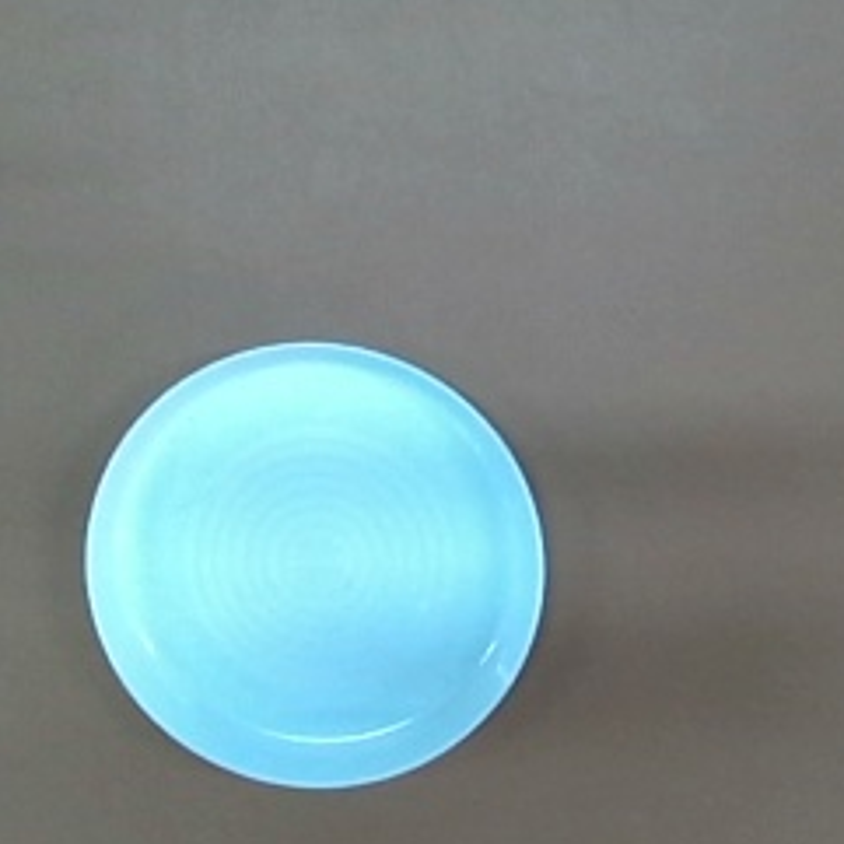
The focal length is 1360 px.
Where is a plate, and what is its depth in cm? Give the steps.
Position in the image: (316, 544)
Endpoints: (85, 565), (544, 565)
Apparent span = 544 − 85 = 459 px
Physical span ≈ 18.7 cm
Distance from the camera = focal length × physical span ÷ apparent span = 1360 × 18.7 ÷ 459 = 55.4 cm
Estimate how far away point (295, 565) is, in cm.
56.3
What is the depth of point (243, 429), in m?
0.551
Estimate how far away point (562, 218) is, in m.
0.537
